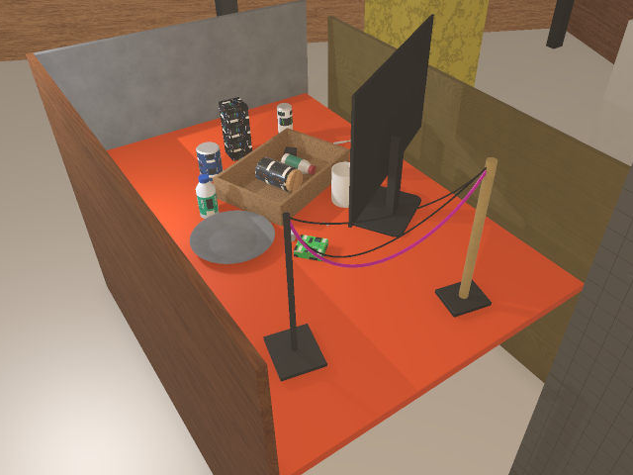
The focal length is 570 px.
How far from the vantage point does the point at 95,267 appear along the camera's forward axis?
246.3 cm

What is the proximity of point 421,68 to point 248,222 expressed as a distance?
2.236 ft

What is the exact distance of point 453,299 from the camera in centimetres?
143.0

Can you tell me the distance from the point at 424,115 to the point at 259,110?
0.671m

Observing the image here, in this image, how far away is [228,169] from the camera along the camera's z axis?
179.6cm

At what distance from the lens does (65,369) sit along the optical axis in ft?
6.743

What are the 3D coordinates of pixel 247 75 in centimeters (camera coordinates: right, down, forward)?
(-26.1, -61.6, 218.4)

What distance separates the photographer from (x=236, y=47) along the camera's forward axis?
209.5cm

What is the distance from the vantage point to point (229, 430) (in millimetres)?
1209

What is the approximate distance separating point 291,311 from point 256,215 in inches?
21.18

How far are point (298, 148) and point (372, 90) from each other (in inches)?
28.69

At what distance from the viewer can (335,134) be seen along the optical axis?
211.3cm

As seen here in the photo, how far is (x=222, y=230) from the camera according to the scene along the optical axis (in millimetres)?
1678

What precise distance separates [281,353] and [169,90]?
3.810 feet

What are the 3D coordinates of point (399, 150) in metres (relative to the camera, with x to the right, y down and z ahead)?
(0.230, -0.241, 1.570)

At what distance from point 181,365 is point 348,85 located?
4.470 ft

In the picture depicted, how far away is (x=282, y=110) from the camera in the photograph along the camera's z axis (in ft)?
6.504

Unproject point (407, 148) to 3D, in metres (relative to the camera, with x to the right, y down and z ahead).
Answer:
(0.346, -0.335, 2.132)
